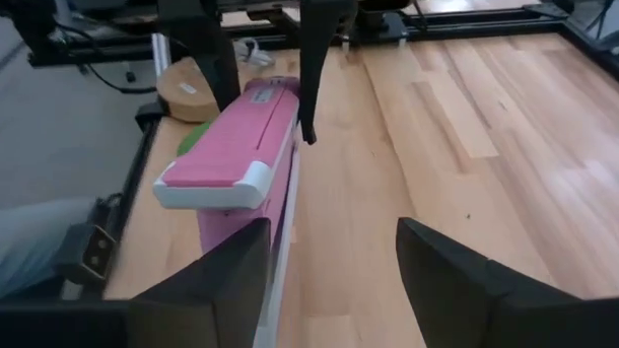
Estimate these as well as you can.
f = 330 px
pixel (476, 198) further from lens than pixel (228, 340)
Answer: yes
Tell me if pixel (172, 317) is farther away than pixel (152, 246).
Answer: no
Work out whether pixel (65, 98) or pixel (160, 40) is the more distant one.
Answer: pixel (65, 98)
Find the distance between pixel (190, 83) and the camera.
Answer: ~49.3 centimeters
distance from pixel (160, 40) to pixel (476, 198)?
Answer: ~53.6 centimeters
